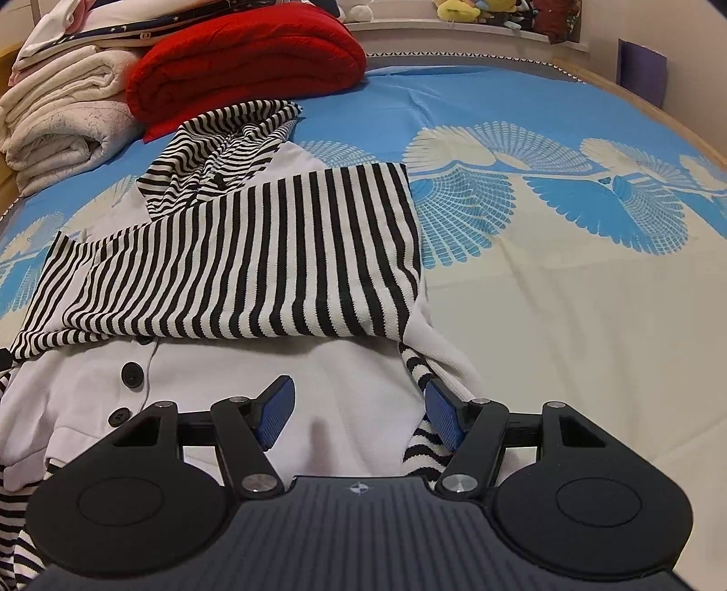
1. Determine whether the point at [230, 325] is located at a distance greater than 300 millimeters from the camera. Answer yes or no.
no
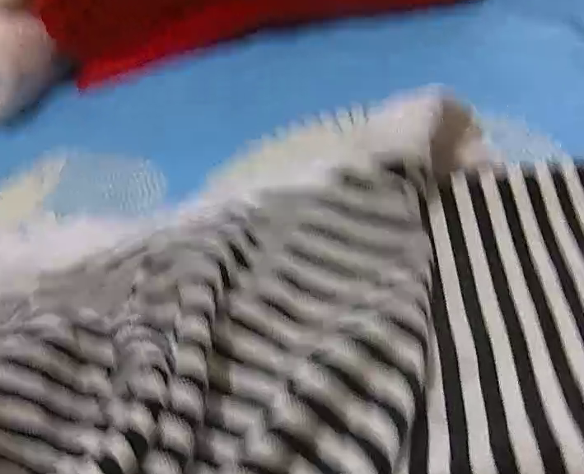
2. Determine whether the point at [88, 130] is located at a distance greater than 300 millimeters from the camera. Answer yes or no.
yes
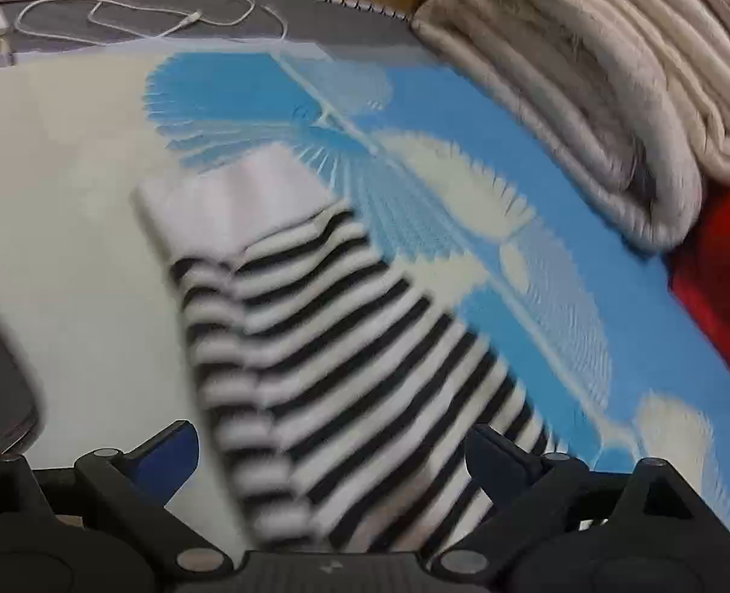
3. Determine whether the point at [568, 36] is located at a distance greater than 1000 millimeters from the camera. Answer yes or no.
no
